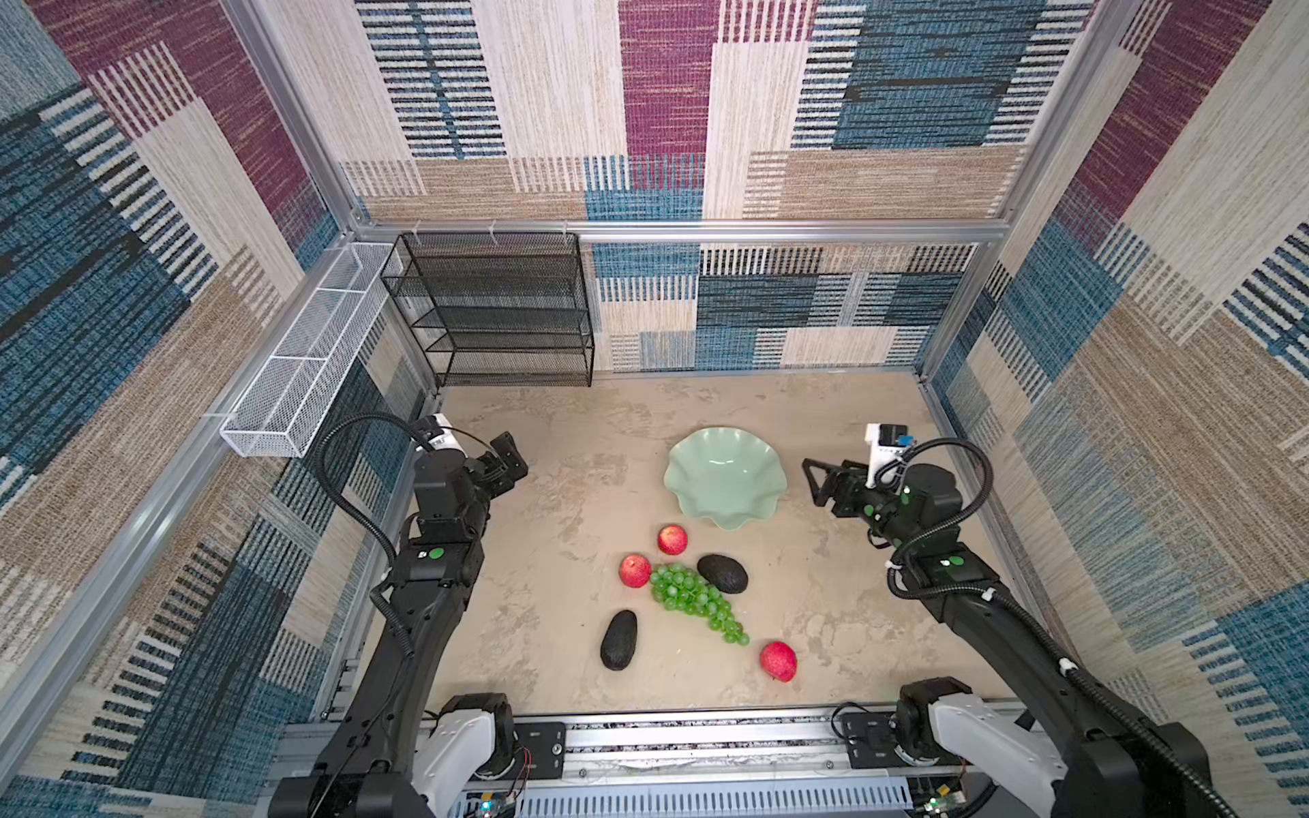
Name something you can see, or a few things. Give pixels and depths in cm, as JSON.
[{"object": "white wire mesh basket", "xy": [278, 415], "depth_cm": 71.4}, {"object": "black wire mesh shelf", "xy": [477, 308], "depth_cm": 112.5}]
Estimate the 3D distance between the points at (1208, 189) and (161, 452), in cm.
126.2
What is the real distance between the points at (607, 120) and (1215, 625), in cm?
106.8
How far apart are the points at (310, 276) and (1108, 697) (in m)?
1.141
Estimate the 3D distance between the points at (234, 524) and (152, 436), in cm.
16.4
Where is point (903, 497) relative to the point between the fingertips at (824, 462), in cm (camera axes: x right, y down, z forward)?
4.0, 3.1, -18.2
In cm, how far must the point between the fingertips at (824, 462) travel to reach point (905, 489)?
19.3
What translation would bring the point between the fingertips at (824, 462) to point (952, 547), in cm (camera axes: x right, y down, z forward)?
10.0, 9.2, -18.1
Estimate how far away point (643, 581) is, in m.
0.884
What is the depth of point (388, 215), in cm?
94.7
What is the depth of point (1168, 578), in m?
0.681
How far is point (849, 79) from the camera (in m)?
0.786
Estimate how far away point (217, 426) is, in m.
0.635
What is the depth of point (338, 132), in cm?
83.4
